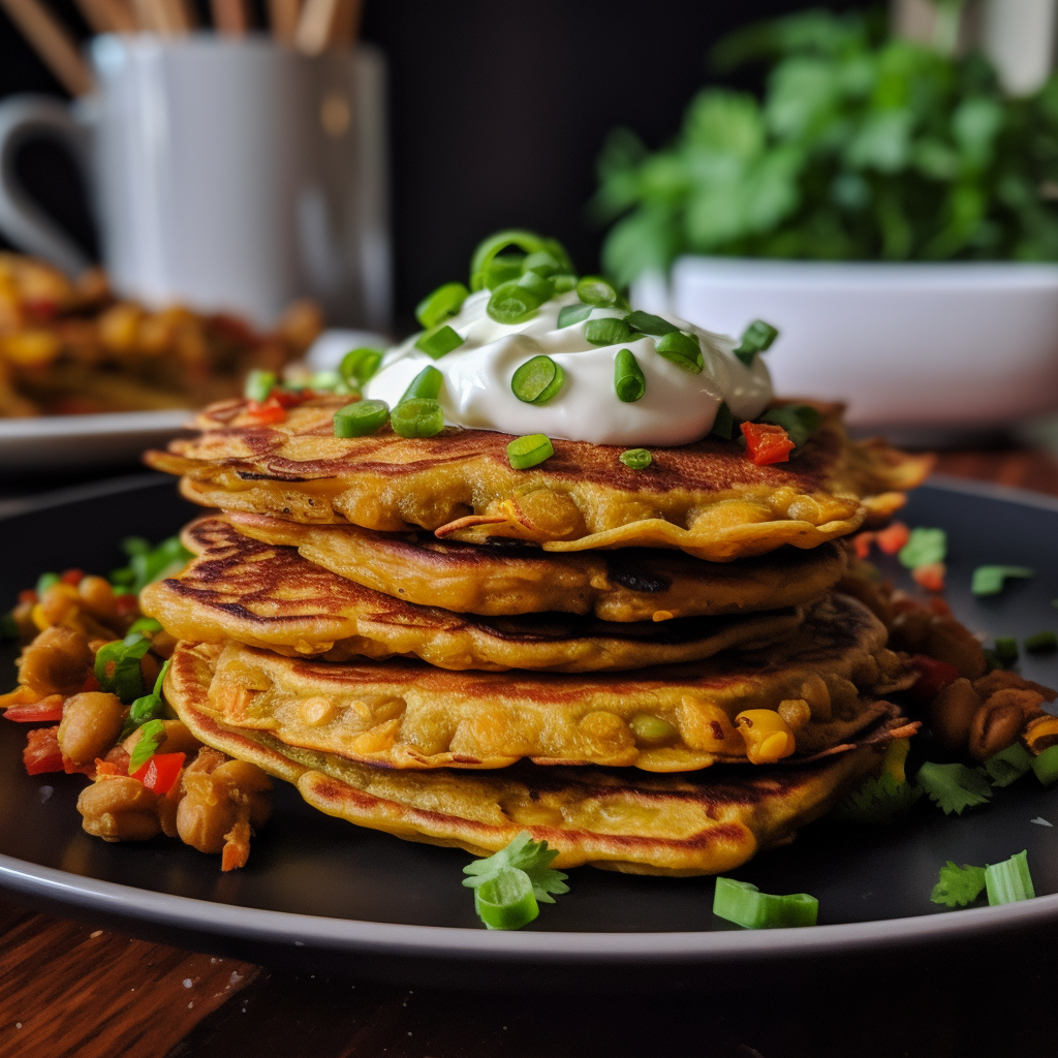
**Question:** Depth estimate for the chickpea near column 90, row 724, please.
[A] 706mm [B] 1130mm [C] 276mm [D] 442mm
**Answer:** C

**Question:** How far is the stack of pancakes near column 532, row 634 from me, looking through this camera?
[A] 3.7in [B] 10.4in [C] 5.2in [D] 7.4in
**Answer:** B

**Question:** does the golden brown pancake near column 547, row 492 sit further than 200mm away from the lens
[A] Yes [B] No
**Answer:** A

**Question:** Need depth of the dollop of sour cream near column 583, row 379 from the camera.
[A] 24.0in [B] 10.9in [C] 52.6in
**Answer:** B

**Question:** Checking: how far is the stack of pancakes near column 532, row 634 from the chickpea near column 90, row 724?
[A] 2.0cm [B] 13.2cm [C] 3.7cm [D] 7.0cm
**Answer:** D

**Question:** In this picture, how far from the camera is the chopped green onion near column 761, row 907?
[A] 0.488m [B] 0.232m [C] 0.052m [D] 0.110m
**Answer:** B

